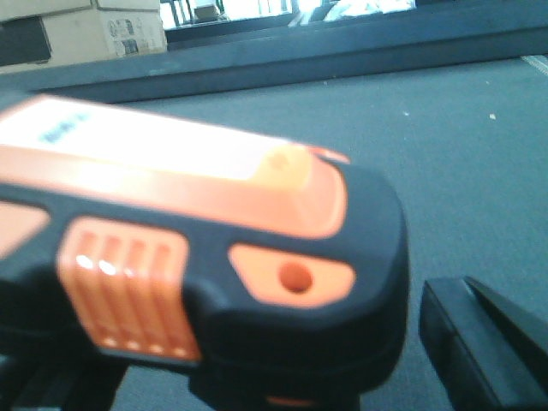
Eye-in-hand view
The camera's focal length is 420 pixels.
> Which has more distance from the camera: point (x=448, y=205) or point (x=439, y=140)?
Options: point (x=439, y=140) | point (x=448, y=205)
point (x=439, y=140)
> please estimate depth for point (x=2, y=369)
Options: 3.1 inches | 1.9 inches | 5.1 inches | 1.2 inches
3.1 inches
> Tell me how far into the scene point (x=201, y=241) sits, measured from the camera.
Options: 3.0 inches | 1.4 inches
3.0 inches
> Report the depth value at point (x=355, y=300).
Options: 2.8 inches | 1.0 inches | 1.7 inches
2.8 inches
